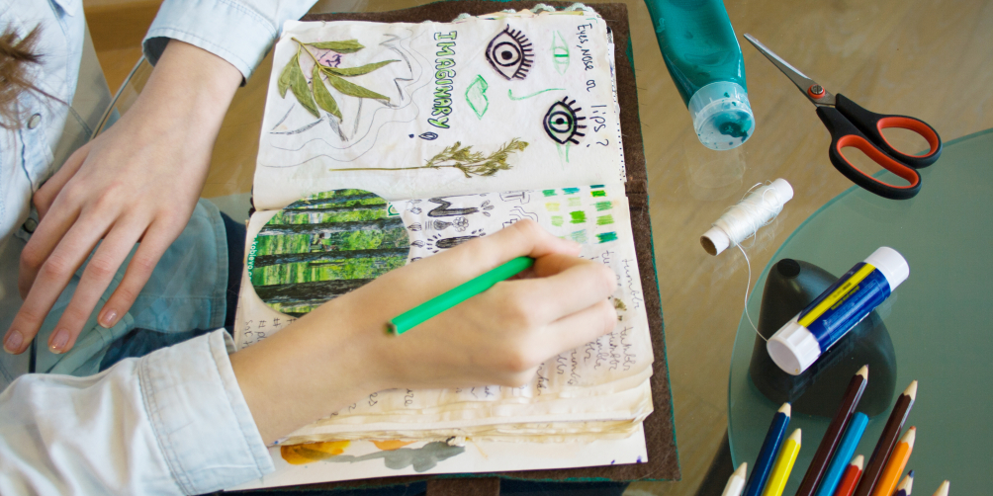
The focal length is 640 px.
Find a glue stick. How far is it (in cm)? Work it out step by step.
Pixel: (837, 310)
Opposite edges: (775, 363), (902, 255)
Apparent size = √((902 - 775)² + (363 - 255)²) = 167 px
True size ≈ 8.6 cm
Depth = focal length · true size / apparent size = 640 · 8.6 / 167 = 33.0 cm
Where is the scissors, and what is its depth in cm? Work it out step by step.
Pixel: (861, 134)
Opposite edges: (745, 37), (920, 180)
Apparent size = √((920 - 745)² + (180 - 37)²) = 226 px
True size ≈ 13.3 cm
Depth = focal length · true size / apparent size = 640 · 13.3 / 226 = 37.7 cm
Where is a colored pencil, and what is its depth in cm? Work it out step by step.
Pixel: (458, 294)
Opposite edges: (390, 329), (532, 258)
Apparent size = √((532 - 390)² + (329 - 258)²) = 159 px
True size ≈ 6.5 cm
Depth = focal length · true size / apparent size = 640 · 6.5 / 159 = 26.2 cm
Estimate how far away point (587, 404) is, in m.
0.29
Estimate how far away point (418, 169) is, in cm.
35.7
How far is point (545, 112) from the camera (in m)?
0.36
